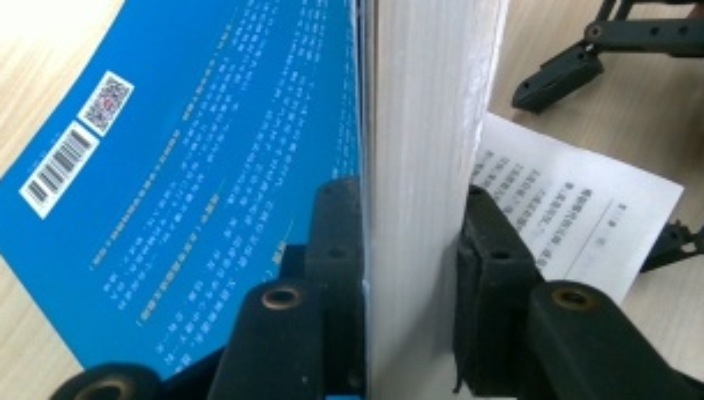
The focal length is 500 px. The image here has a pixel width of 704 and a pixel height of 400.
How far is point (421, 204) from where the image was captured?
0.082 metres

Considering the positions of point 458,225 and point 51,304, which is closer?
point 458,225

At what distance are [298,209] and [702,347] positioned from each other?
193 millimetres

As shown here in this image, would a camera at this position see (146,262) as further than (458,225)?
Yes

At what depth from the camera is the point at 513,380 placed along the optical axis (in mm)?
81

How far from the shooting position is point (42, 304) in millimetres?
238

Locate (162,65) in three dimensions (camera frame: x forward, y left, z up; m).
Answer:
(0.264, 0.101, 0.072)

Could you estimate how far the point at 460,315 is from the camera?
9.0cm

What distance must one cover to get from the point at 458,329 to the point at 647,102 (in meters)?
0.226

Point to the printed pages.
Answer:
(564, 197)

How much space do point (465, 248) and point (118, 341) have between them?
198 mm

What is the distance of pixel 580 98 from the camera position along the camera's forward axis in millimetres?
260

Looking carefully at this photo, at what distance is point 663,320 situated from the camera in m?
0.231

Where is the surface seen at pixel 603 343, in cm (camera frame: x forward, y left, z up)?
(6.2, -3.1, -1.8)

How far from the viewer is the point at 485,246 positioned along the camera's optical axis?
0.271ft

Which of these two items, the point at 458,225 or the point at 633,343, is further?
the point at 458,225

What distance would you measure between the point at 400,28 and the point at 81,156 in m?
0.237

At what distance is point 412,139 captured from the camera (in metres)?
0.077
